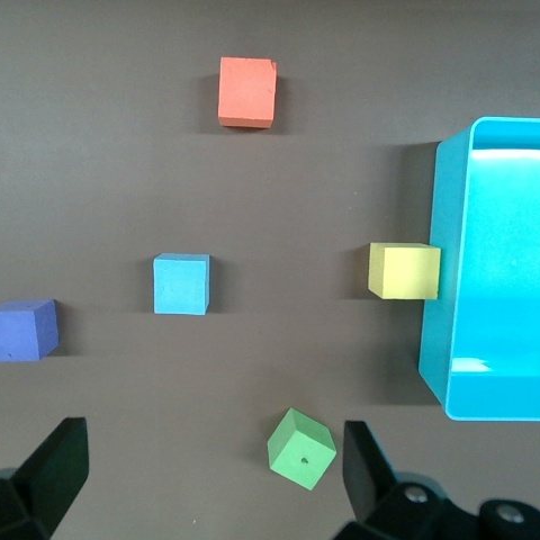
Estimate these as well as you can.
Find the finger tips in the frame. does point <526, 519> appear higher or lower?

Lower.

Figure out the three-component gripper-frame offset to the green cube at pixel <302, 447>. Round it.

Right 8 centimeters, down 20 centimeters, forward 34 centimeters.

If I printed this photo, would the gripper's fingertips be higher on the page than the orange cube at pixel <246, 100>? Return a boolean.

False.

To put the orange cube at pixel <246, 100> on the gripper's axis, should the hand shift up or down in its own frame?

Up.

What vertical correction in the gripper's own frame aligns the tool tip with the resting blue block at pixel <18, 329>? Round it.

Down 5 centimeters.

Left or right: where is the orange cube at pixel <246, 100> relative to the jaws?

Right.

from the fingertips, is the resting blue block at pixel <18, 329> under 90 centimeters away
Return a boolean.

True

